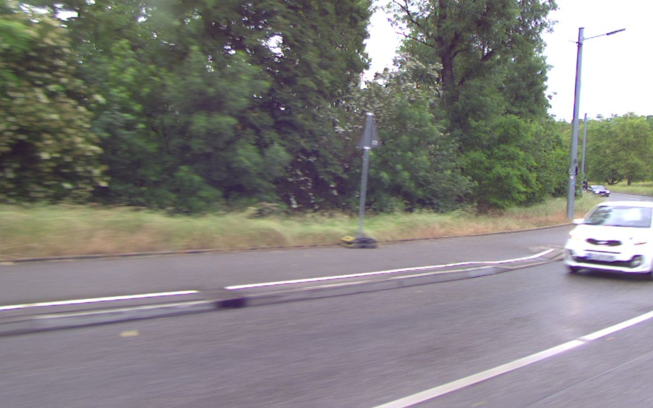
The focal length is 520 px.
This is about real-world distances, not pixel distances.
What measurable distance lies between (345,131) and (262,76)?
4293 mm

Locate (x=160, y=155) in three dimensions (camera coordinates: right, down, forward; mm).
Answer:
(-4712, -1329, 14692)

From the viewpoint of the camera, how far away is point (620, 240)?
35.4ft

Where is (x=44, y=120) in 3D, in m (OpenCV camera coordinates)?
(-6.48, -1.85, 11.81)

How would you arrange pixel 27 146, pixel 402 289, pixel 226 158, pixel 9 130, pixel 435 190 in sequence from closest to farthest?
pixel 402 289
pixel 9 130
pixel 27 146
pixel 226 158
pixel 435 190

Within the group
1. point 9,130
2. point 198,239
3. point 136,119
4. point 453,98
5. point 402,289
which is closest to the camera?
point 402,289

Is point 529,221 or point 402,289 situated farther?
point 529,221

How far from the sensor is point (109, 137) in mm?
13796

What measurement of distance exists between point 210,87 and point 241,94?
811 millimetres

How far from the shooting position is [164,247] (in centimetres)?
936

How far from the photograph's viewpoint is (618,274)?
10.6 metres

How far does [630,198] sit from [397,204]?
7411mm

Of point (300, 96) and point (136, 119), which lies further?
point (300, 96)

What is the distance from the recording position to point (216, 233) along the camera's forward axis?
10284mm

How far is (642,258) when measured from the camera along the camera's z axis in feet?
34.7

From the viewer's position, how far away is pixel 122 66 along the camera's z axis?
13.6 metres

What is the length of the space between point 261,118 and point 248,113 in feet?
2.25

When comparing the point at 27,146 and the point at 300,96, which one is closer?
the point at 27,146

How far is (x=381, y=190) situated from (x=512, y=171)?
10227 millimetres

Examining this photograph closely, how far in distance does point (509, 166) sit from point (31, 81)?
21228 mm

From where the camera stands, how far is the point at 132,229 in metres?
9.43

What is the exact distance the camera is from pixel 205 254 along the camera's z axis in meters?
9.18

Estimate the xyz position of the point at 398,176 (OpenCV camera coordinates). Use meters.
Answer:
(2.46, -0.91, 18.10)
